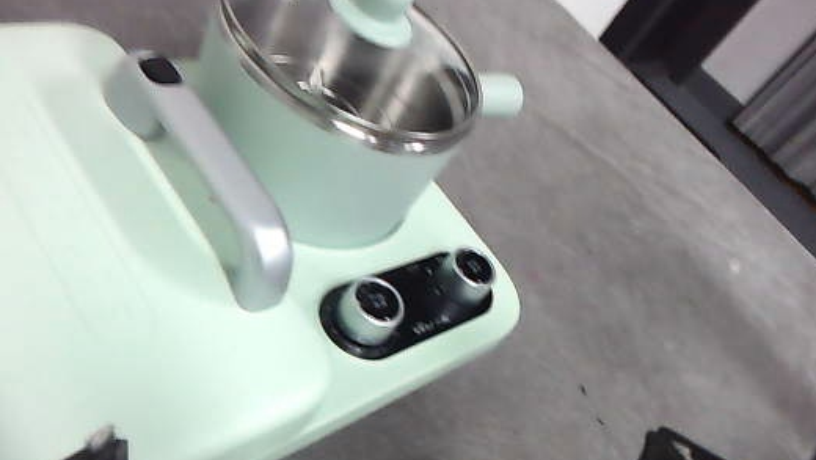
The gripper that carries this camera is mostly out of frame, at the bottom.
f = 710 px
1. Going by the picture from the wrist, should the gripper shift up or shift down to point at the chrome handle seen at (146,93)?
Up
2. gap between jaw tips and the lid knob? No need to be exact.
~30 centimeters
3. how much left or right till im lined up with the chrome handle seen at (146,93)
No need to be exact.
11 centimeters left
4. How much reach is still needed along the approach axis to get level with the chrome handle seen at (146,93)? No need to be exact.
~23 centimeters
